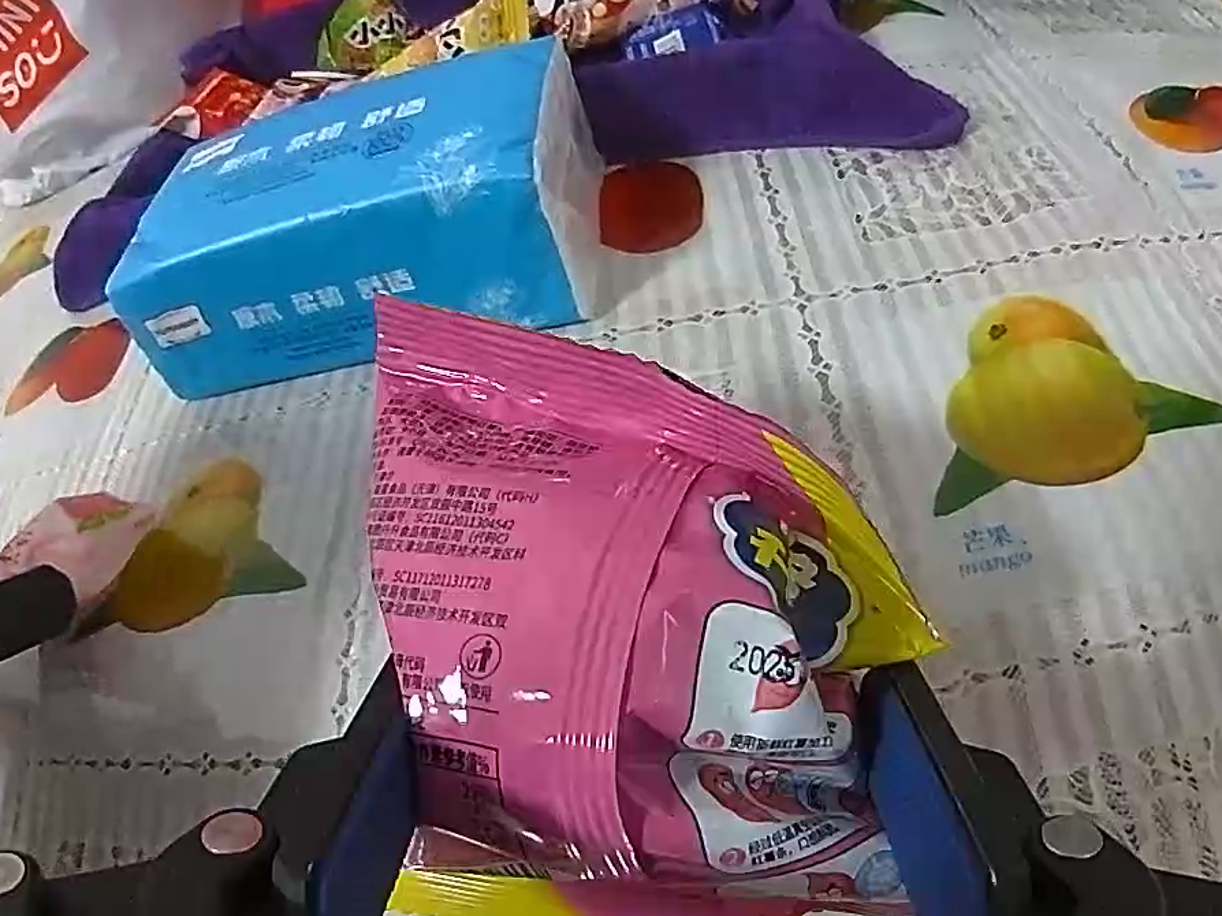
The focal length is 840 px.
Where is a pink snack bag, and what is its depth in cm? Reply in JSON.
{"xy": [623, 595], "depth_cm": 9.6}
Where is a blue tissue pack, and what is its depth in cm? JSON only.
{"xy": [449, 181], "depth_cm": 21.1}
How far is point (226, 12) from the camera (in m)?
0.438
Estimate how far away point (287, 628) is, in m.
0.201
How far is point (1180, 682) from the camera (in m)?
0.146
